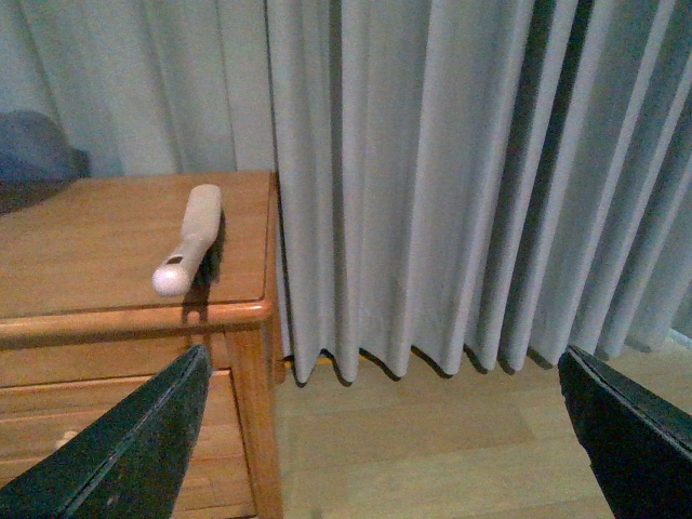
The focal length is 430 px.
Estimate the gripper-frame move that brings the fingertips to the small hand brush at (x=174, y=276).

0.138 m to the left, then 0.101 m down, then 0.200 m forward

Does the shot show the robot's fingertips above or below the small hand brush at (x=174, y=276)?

Below

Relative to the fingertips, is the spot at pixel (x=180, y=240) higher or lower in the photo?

Higher

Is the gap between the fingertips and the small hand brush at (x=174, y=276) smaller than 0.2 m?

No

